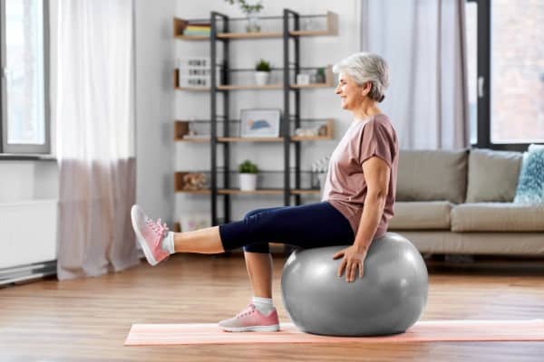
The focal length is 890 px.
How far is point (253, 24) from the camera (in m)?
6.762
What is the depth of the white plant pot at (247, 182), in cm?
668.4
